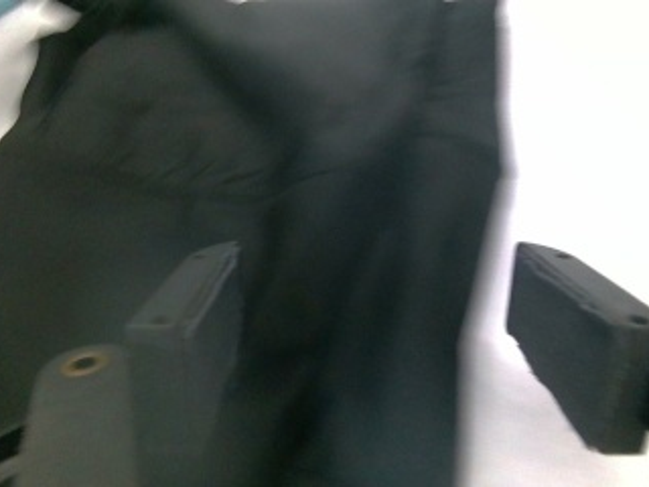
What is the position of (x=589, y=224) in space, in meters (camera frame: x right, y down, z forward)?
(0.089, -0.006, 0.144)

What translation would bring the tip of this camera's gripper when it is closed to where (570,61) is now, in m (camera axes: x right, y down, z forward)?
(0.093, -0.086, 0.072)

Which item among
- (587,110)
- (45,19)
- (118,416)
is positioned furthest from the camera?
(45,19)

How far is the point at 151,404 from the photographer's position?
2.63 inches

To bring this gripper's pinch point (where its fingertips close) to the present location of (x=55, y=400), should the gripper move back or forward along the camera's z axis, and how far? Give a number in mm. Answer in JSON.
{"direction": "back", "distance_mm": 53}

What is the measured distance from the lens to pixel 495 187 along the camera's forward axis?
0.512 ft

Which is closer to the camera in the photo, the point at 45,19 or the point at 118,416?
the point at 118,416

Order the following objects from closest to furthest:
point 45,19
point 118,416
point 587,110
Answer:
point 118,416 → point 587,110 → point 45,19

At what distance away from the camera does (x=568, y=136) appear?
16.4cm

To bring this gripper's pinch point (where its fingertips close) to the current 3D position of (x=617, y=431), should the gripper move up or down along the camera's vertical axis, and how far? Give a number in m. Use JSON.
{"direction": "down", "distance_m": 0.022}

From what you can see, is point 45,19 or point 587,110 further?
point 45,19

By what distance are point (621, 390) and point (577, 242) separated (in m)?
0.087

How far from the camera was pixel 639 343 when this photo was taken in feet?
0.211

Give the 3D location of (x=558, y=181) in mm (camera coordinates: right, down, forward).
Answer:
(84, -22, 154)

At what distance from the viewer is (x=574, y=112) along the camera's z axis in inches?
6.66

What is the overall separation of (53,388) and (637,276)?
0.152 meters

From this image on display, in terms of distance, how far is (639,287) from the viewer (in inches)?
5.16

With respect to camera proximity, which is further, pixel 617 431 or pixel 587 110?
pixel 587 110

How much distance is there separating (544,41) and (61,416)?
22.1cm

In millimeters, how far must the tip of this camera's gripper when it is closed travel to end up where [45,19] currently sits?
281

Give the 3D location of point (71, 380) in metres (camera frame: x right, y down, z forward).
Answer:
(-0.036, 0.020, 0.063)

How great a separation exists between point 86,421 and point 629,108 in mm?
199

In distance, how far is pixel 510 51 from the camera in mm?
193

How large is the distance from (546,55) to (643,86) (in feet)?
0.131

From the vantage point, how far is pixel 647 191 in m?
0.147

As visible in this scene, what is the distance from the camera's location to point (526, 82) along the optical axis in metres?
0.182
